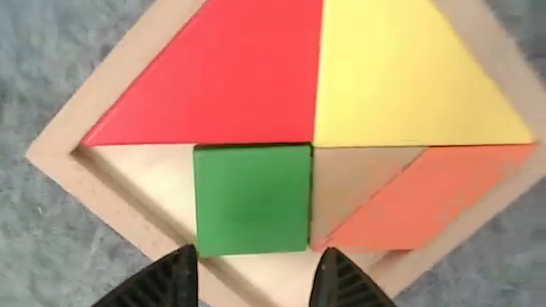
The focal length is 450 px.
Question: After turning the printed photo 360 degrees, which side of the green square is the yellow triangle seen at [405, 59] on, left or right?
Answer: right

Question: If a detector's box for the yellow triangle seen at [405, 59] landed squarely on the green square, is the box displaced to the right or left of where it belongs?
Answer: left

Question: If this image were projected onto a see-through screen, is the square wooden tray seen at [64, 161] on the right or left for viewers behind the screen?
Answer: right

